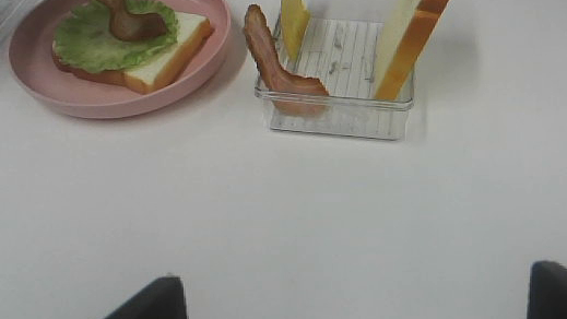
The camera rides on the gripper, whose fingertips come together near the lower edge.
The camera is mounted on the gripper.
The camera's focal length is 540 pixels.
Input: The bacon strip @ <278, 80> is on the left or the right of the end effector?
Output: left
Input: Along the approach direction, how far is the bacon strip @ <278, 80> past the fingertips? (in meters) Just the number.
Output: 0.352
